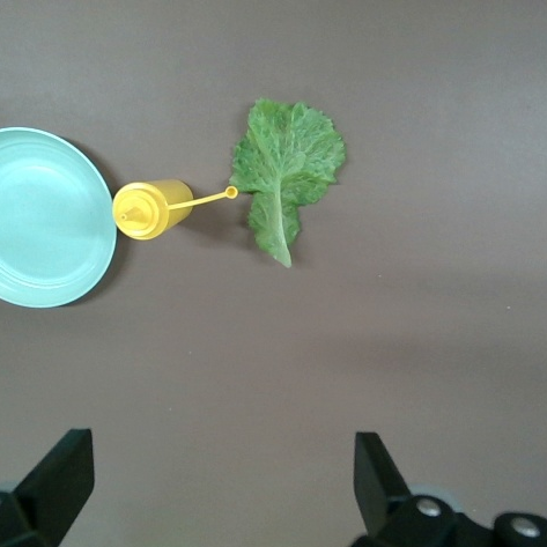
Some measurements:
With respect to the gripper, is the mint green plate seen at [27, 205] located on the left or on the right?
Left

Which way must you shift to be aligned with the leaf: left or right?
Right

In the direction the gripper is pointing, how far off is the mint green plate?
Around 359 millimeters

Tell me whether the jaws would still fall short of the leaf once pushed 210 millimeters along their axis.
Yes

wrist camera vertical offset from the gripper axis to the mint green plate
Up 104 millimeters

Up or down in my own frame, to aim at the leaf?
Up

